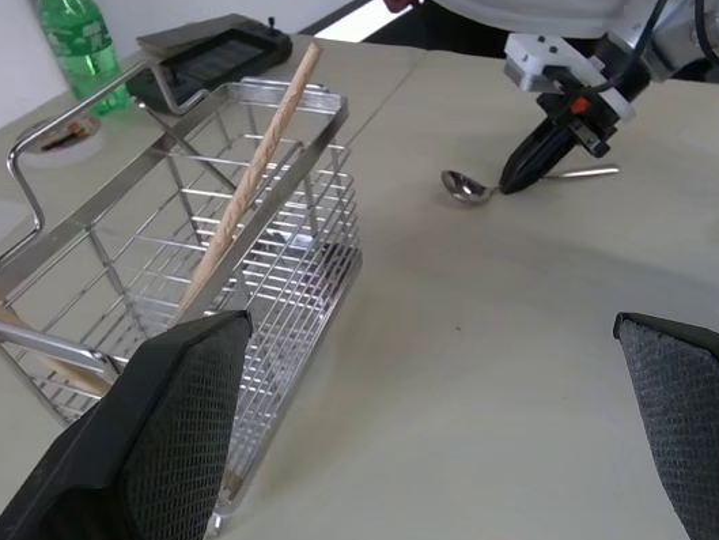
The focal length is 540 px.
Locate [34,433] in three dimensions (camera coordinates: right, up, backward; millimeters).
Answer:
(-183, -92, -306)

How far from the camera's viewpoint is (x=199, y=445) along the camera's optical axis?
76 millimetres

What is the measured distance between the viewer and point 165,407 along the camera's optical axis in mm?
67

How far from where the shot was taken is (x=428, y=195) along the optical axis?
18.11 inches

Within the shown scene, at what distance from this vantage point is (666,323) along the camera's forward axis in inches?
3.60

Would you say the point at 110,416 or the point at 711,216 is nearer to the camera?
the point at 110,416

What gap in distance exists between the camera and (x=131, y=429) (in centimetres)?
6.2

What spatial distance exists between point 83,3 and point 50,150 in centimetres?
16.7

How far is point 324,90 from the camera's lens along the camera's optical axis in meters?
0.305

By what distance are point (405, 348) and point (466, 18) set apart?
66.5 cm

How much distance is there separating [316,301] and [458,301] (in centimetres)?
9.8

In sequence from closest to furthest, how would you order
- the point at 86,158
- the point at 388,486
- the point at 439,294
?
the point at 388,486, the point at 439,294, the point at 86,158

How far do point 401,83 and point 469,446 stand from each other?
484 millimetres

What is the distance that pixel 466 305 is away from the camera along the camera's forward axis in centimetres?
36.3

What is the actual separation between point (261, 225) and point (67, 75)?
19.53 inches

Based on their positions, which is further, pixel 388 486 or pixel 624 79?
pixel 624 79

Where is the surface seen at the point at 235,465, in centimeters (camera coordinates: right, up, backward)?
(-6.4, -10.2, -27.8)

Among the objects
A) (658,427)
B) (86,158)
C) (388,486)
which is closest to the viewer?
(658,427)

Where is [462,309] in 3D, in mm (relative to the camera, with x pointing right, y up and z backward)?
(70, -27, -360)

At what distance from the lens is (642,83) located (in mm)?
386

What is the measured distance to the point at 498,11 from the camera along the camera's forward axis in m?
0.756

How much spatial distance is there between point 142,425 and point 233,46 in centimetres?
71.3
